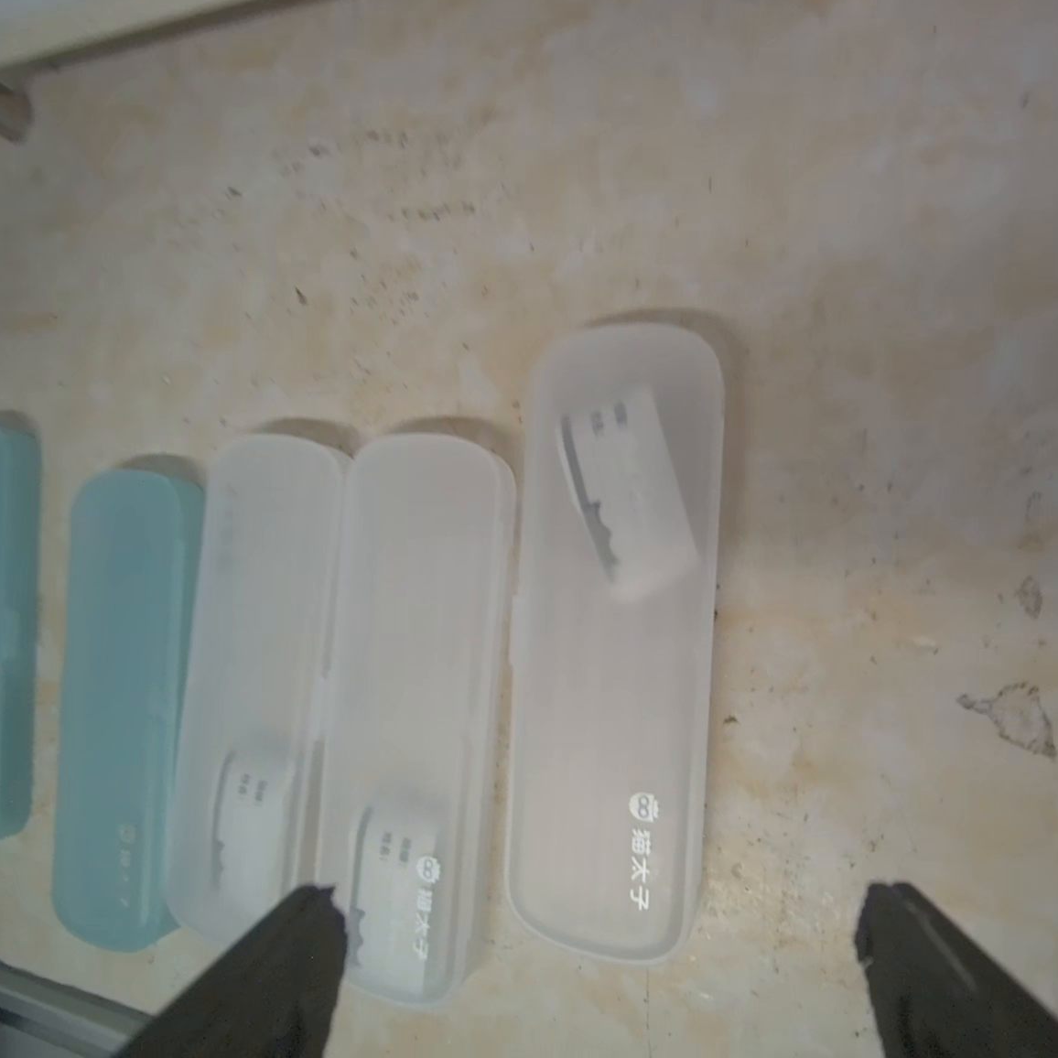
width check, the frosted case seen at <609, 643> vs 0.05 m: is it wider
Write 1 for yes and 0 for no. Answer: 1
